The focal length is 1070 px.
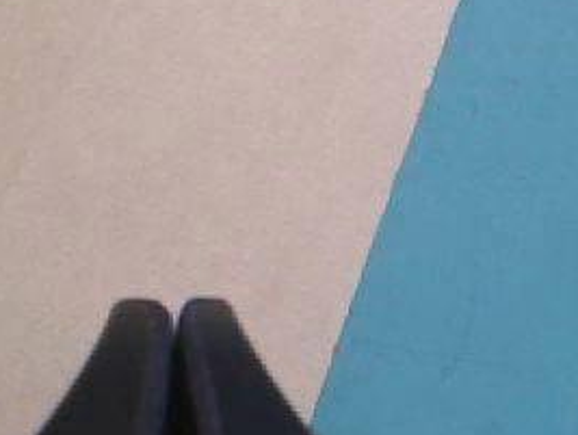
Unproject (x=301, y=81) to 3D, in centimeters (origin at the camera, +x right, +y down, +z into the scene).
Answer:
(0.4, -4.1, 32.3)

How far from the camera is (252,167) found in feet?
1.02

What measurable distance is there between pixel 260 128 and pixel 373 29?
5.2 cm

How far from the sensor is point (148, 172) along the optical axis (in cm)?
30.3

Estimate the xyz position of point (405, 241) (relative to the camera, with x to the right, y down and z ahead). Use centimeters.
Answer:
(3.3, 0.6, 31.6)

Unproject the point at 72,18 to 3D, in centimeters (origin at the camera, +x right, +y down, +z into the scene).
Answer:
(-6.5, -6.0, 31.3)

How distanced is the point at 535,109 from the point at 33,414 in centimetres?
17.7

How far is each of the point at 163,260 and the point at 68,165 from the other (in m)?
0.04

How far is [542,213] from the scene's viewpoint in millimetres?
329

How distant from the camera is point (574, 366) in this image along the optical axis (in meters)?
0.32

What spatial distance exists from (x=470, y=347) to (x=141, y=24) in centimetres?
13.2

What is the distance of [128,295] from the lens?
289 millimetres

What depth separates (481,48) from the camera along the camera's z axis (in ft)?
1.12

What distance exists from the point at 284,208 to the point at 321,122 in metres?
0.03

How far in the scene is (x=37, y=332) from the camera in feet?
0.92

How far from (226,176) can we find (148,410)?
0.705 feet

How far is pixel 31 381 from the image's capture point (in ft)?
0.91

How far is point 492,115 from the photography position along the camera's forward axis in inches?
13.24
